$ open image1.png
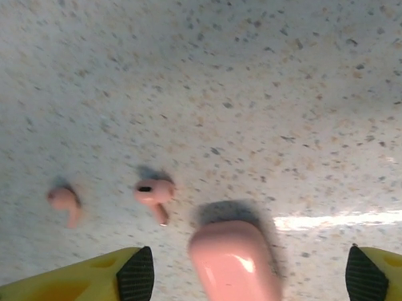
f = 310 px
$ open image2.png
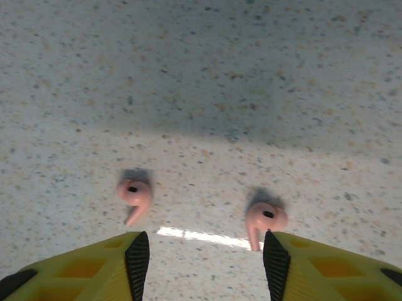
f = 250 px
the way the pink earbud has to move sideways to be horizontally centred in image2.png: left.
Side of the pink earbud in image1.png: left.
